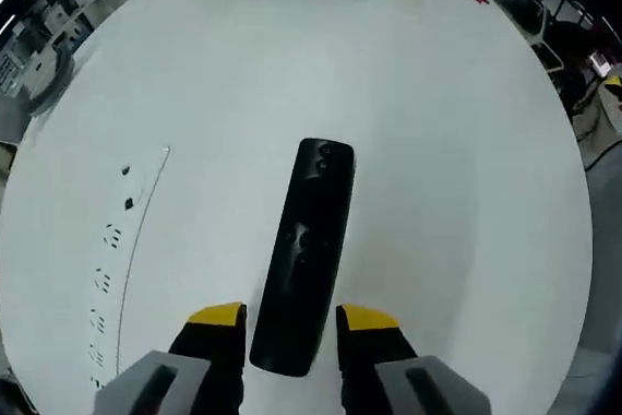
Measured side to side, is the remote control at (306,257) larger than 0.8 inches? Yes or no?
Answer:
yes
